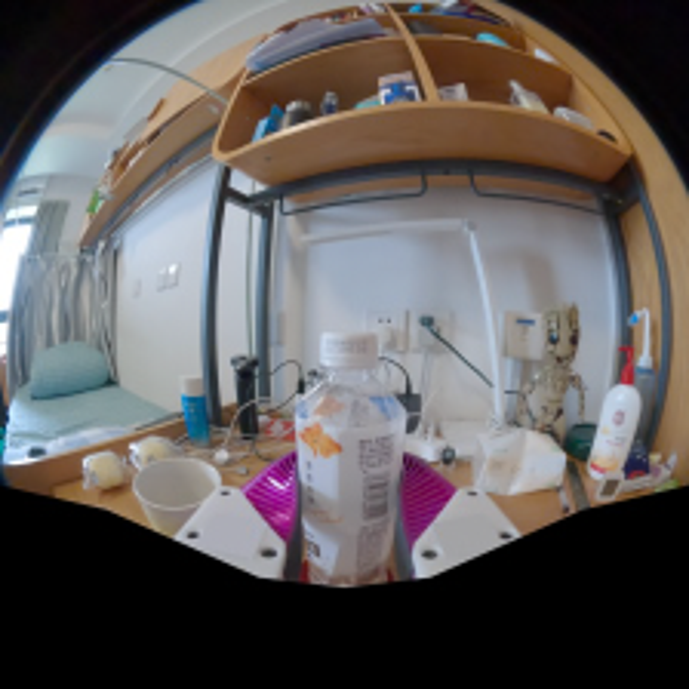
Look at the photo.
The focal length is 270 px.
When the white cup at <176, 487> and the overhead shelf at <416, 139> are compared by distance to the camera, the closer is the white cup.
